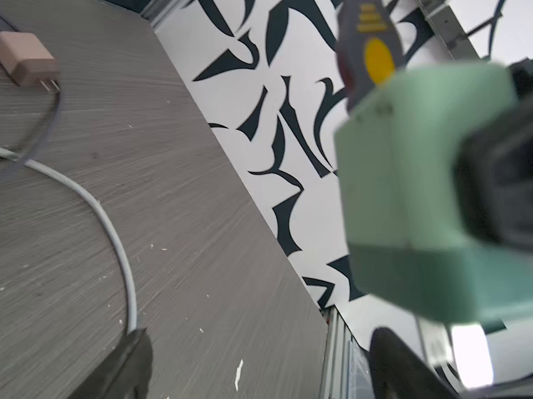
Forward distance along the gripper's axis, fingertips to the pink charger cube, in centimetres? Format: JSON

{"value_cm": 25}

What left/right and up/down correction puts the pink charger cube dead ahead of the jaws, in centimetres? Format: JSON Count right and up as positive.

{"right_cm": -23, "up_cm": 5}

